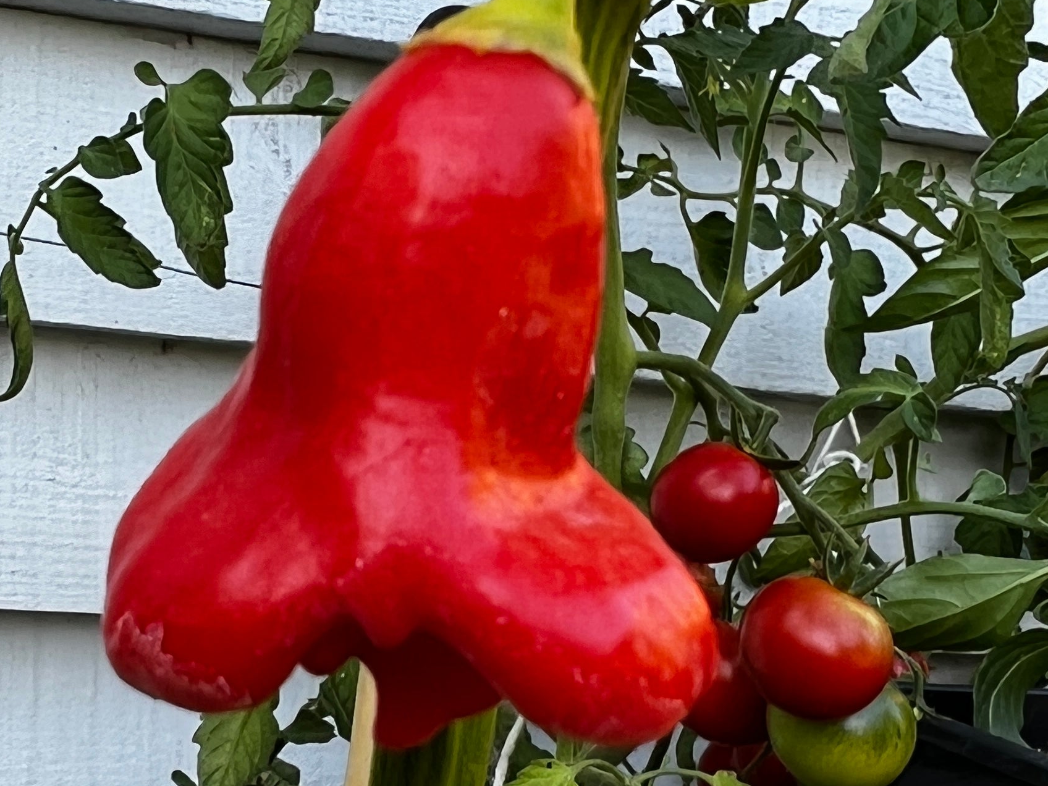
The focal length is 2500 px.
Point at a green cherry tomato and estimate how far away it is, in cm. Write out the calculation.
Position in the image: (846, 747)
Edge pixels: (780, 757), (916, 734)
Apparent size = √((916 − 780)² + (757 − 734)²) = 138 px
Real size ≈ 2.5 cm
Depth = focal length × real size / apparent size = 2500 × 2.5 / 138 = 45.3 cm
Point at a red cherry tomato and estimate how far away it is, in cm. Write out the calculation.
Position in the image: (814, 647)
Edge pixels: (752, 602), (877, 692)
Apparent size = √((877 − 752)² + (692 − 602)²) = 154 px
Real size ≈ 2.6 cm
Depth = focal length × real size / apparent size = 2500 × 2.6 / 154 = 42.2 cm
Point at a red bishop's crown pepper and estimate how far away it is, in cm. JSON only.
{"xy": [428, 418], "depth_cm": 21.7}
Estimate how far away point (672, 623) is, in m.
0.21
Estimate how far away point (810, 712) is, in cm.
43.5
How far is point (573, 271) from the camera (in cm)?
22.0
